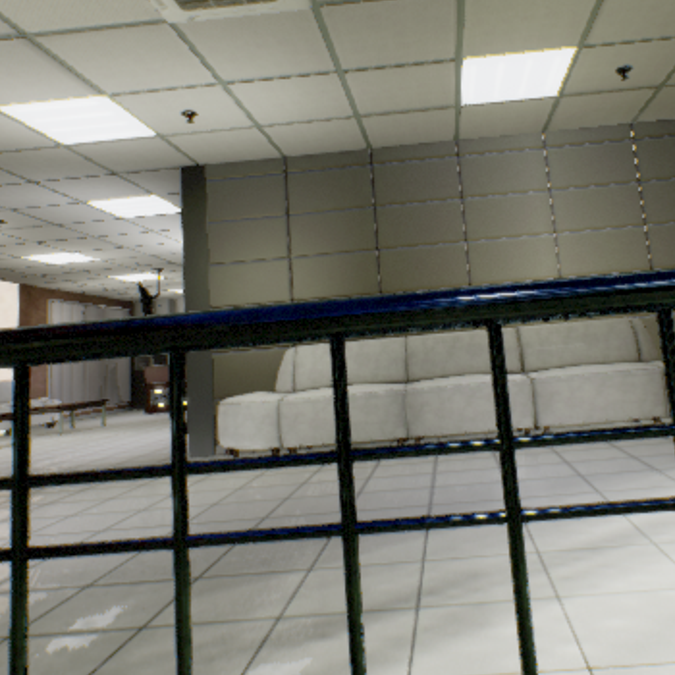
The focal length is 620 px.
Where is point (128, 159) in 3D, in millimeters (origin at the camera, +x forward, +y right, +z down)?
(6985, -2257, -2009)

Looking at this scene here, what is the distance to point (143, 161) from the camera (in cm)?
707

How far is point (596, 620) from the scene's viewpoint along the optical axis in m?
2.02

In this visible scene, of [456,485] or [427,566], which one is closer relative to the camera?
[427,566]

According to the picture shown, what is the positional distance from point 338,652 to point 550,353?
15.9ft

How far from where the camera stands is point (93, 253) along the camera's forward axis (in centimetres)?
1221

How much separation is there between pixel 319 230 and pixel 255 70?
92.7 inches

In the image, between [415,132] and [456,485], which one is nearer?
[456,485]

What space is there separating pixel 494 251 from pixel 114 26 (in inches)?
167

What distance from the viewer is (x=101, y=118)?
584cm

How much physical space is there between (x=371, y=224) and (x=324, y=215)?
0.55 meters

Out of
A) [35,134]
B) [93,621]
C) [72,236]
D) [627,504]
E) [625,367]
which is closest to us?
[627,504]

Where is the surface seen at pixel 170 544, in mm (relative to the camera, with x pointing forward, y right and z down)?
(1002, -236, 298)

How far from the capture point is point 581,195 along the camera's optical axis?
21.3 ft

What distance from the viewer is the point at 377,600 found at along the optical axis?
2.44 m

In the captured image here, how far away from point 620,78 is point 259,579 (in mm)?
5098

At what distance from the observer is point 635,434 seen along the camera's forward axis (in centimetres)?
88

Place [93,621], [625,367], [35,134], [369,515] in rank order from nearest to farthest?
1. [93,621]
2. [369,515]
3. [625,367]
4. [35,134]

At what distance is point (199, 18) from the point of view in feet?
13.3

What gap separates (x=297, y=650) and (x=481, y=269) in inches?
204

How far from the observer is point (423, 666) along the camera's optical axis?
6.24 feet

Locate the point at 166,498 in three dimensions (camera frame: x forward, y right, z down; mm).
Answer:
(4982, -1215, 1149)

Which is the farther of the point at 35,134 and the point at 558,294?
the point at 35,134
